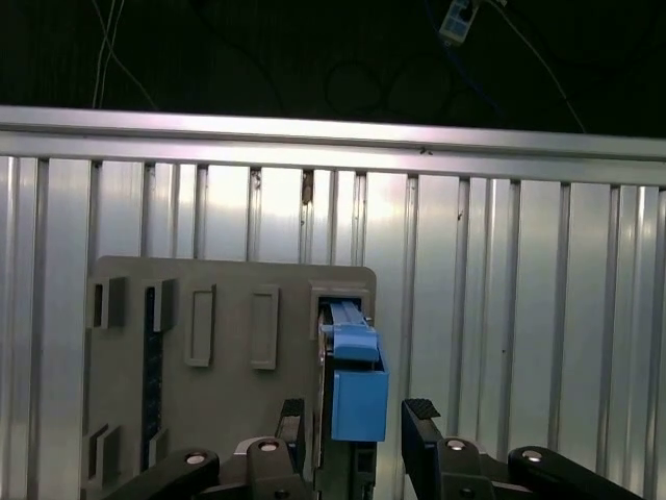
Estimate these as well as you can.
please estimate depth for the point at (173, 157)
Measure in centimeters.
~31.0 centimeters

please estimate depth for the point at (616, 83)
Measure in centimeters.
~117.3 centimeters

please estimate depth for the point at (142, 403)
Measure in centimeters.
~27.7 centimeters

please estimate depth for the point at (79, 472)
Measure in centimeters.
~31.1 centimeters

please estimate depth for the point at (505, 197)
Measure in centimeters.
~31.8 centimeters

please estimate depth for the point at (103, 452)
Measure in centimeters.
~28.1 centimeters

